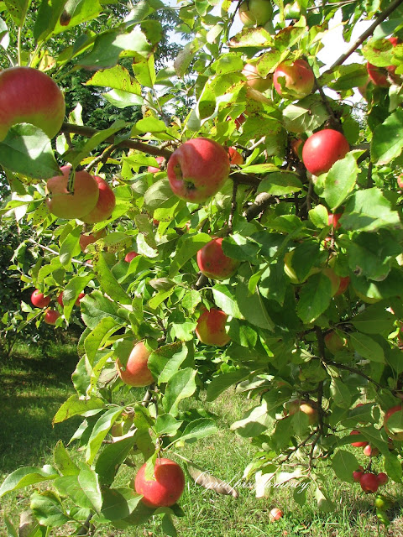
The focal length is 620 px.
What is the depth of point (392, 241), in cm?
60.5
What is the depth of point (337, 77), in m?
0.776
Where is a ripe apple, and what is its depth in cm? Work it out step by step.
Location: (198, 169)
Opposite edges: (179, 196), (217, 143)
Span in the image = √((217 - 179)² + (196 - 143)²) = 65 px
True span ≈ 7.3 cm
Distance = focal length × true span / span in the image = 620 × 7.3 / 65 = 69.6 cm
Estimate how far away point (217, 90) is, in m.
0.694
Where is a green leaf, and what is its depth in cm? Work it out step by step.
Location: (76, 407)
Opposite edges: (54, 414), (102, 399)
Span in the image = √((102 - 54)² + (414 - 399)²) = 50 px
True span ≈ 6.3 cm
Distance = focal length × true span / span in the image = 620 × 6.3 / 50 = 78.1 cm
